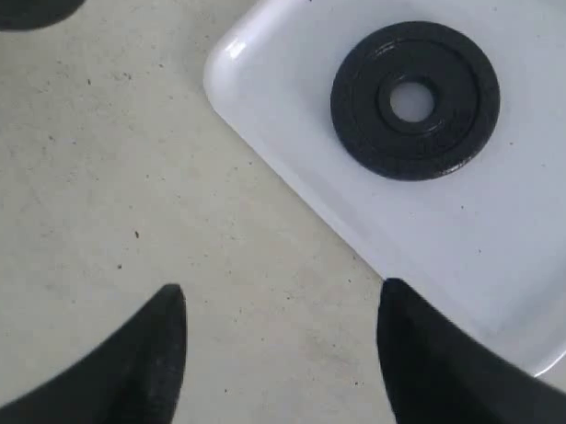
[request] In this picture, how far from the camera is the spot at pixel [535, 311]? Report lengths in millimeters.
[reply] 255 millimeters.
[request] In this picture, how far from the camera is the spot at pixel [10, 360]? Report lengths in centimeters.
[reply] 8.2 centimeters.
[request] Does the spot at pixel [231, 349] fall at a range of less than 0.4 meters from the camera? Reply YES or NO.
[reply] YES.
